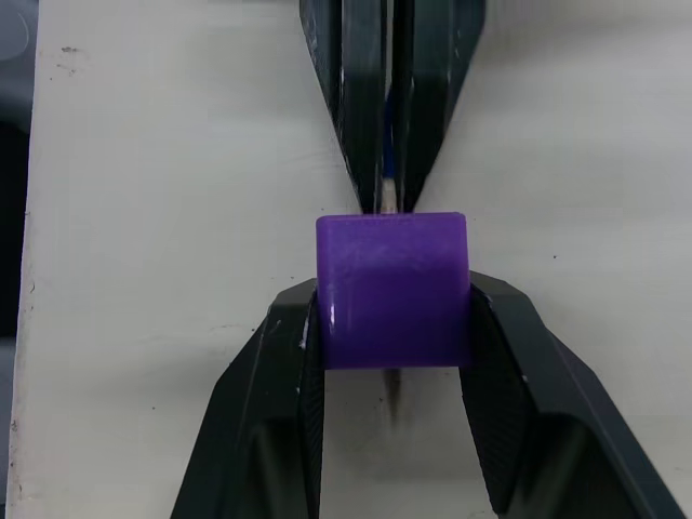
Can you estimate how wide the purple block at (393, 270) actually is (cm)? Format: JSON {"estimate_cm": 2.8}
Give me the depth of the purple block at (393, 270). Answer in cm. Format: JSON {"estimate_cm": 8.0}
